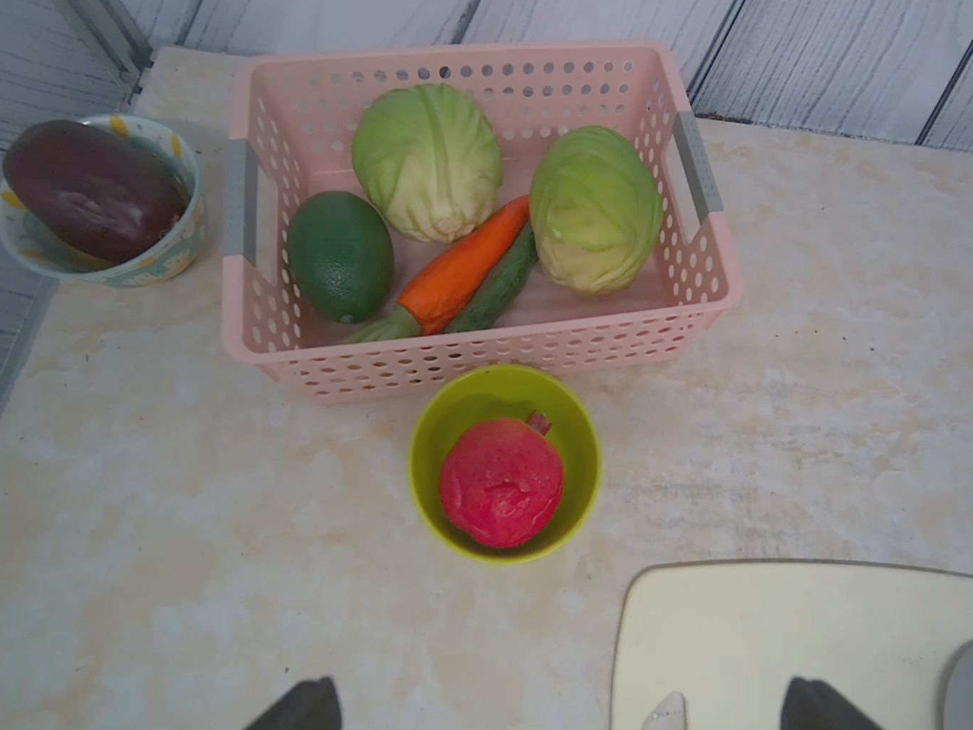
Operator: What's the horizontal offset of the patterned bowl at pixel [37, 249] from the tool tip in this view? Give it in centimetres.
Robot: left: 31.1
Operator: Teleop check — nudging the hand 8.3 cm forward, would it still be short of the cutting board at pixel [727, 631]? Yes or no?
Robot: Yes
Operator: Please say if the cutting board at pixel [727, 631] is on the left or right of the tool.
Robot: right
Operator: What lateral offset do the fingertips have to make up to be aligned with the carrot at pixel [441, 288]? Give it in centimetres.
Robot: left: 6.8
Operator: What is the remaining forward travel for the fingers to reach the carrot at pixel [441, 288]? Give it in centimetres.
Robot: 26.2
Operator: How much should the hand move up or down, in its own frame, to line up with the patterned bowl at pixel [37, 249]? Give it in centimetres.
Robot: up: 4.0
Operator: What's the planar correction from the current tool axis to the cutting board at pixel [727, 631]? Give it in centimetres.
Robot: right: 11.5 and down: 15.9
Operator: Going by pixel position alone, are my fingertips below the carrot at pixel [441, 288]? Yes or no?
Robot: Yes
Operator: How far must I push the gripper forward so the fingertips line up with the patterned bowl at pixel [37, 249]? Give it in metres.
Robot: 0.245
